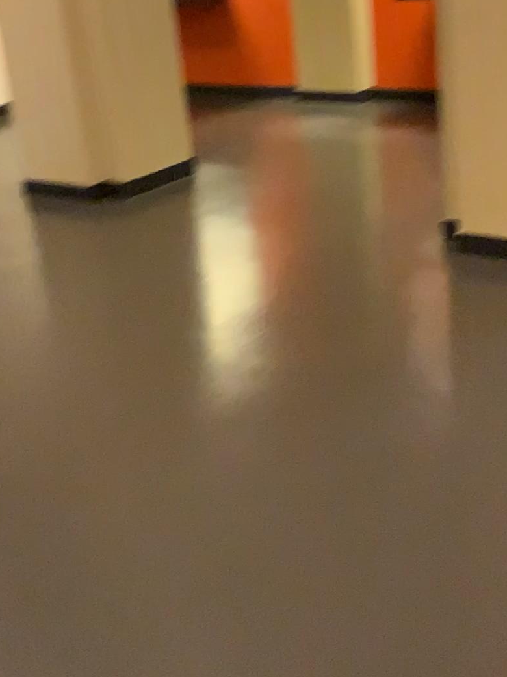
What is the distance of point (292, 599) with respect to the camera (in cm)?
228

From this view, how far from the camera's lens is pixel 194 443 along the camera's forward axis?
9.66ft

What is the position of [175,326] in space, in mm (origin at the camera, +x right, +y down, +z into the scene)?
(-283, -42, 3764)

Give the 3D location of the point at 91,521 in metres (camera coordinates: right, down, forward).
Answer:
(-0.40, 0.45, 2.63)

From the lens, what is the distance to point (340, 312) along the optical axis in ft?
12.3

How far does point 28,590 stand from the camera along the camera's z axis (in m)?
2.40

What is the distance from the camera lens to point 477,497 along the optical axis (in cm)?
256

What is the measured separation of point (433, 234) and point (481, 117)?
28.3 inches

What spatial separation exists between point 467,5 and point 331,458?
188cm

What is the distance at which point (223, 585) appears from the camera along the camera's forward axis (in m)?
2.35

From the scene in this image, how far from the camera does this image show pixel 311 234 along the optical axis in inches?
182

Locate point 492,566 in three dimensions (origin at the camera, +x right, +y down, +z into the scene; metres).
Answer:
(0.52, 0.49, 2.31)

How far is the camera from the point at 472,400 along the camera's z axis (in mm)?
3026

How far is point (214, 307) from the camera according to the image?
391 cm
